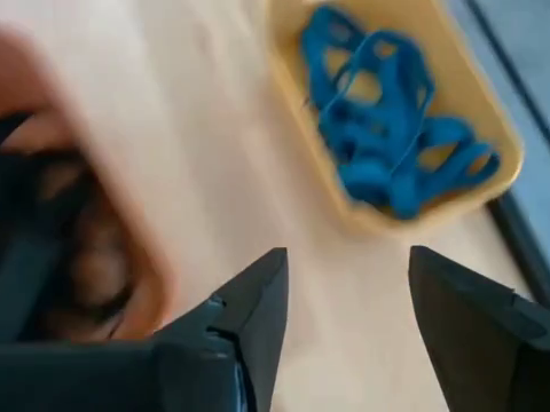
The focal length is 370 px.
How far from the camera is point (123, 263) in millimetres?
264

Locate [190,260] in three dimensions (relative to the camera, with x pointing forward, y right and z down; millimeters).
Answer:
(279, -61, 40)

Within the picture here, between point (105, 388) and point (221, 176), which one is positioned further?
point (221, 176)

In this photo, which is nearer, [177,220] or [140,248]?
[140,248]

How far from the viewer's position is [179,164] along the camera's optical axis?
29.6 centimetres

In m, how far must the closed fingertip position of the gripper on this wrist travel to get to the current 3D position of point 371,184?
0.163

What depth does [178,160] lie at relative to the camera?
0.297 meters

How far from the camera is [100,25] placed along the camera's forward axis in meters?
0.316

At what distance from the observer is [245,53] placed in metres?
0.333

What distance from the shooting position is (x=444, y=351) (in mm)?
80

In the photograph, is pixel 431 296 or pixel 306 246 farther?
pixel 306 246

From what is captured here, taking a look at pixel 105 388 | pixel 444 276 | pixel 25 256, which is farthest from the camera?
pixel 25 256

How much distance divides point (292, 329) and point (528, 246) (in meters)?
0.225

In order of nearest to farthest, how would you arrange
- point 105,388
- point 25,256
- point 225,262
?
point 105,388
point 25,256
point 225,262

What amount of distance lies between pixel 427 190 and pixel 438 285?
22.3 centimetres

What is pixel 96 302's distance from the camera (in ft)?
0.835

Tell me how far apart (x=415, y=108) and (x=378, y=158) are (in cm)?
5.9

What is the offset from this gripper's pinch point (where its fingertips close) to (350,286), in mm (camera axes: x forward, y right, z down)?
(186, 40, 46)

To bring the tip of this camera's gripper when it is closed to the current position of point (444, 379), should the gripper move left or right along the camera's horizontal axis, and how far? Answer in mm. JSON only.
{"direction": "right", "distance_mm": 18}

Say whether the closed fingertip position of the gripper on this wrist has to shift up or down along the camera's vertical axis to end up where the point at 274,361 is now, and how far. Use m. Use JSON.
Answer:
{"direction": "down", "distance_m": 0.018}

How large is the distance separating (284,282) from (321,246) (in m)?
0.205

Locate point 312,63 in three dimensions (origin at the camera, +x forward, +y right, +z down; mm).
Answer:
(308, 31, -118)

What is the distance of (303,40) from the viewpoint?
312 millimetres

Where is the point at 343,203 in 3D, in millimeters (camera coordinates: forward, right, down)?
(254, 47, -2)

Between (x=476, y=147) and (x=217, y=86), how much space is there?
215 millimetres

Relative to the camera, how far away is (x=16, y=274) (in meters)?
0.202

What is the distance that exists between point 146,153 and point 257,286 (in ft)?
0.789
